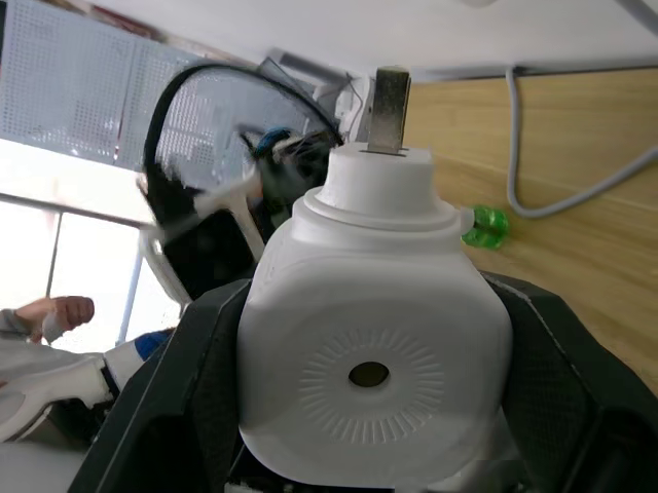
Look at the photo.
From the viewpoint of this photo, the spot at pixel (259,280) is 8.1 cm away.
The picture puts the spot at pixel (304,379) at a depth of 8.0 cm.
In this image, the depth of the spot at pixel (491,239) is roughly 40.7 cm.
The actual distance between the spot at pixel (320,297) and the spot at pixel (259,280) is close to 1.5 cm.
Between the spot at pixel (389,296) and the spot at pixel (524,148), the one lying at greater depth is the spot at pixel (524,148).
